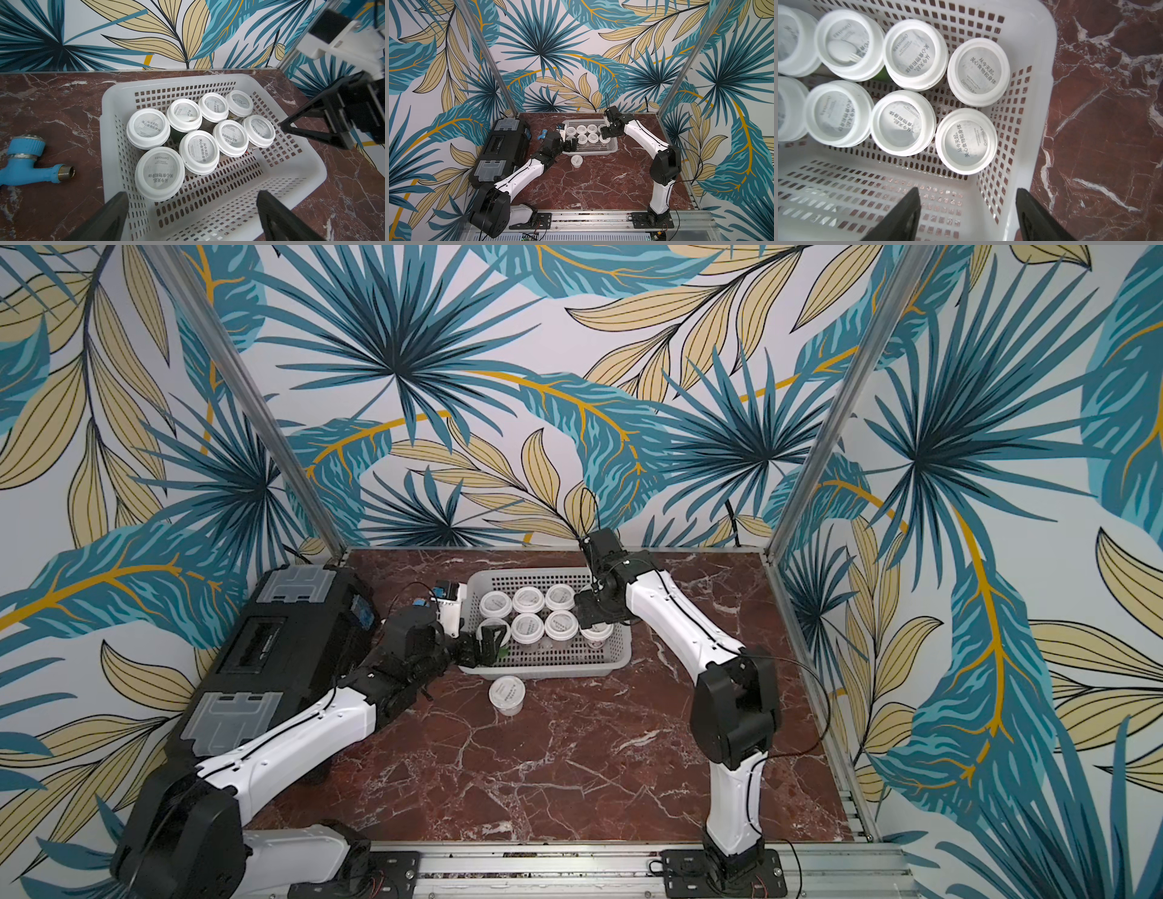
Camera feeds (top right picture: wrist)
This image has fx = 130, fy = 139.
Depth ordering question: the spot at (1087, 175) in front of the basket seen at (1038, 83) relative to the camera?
no

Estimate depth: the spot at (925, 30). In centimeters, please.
14.5 cm

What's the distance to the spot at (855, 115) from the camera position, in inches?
5.8 in

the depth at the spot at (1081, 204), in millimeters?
239 mm

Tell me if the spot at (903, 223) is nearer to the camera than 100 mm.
yes

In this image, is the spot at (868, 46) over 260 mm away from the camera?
no

